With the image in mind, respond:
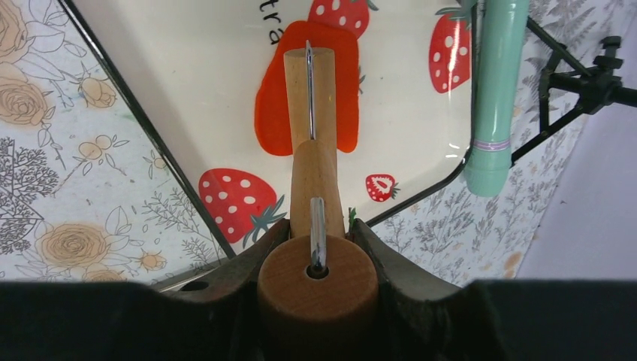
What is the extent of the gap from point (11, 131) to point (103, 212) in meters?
0.071

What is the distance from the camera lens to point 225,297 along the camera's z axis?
0.062m

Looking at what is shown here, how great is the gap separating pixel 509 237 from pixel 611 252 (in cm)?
13.6

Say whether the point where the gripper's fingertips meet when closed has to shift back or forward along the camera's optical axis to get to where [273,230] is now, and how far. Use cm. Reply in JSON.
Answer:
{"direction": "back", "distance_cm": 2.6}

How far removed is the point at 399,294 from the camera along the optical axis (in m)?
0.064

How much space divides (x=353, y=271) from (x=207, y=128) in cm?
18.1

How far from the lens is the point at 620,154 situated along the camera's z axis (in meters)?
0.440

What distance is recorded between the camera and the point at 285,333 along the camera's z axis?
0.249 feet

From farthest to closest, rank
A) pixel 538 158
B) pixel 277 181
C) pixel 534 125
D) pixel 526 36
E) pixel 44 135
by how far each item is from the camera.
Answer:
pixel 538 158 > pixel 534 125 > pixel 526 36 > pixel 277 181 > pixel 44 135

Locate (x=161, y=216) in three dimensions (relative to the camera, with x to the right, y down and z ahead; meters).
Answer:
(-0.124, 0.025, 0.249)

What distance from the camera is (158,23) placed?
18.9 centimetres

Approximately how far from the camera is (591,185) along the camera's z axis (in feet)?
1.573

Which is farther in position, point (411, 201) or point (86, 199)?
point (411, 201)

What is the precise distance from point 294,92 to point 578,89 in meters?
0.292

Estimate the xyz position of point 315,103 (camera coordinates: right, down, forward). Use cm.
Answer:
(-0.4, -4.7, 19.1)

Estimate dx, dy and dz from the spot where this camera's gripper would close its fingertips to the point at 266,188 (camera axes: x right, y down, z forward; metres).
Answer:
(-0.046, -0.015, 0.126)

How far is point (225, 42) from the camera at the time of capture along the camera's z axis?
0.686ft

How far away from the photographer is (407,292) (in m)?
0.068

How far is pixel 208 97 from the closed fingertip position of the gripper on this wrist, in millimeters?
130

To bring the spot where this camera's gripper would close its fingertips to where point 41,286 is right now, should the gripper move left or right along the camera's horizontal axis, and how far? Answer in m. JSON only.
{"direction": "left", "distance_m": 0.029}

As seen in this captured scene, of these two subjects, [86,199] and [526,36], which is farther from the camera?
[526,36]

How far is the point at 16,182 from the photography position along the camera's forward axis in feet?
0.658

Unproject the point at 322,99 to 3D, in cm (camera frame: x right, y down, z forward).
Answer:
(0.1, -5.0, 19.2)

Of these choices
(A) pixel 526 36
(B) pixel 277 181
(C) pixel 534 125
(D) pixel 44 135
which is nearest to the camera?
(D) pixel 44 135

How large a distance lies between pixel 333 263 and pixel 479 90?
0.282 meters

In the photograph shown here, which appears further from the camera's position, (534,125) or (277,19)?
(534,125)
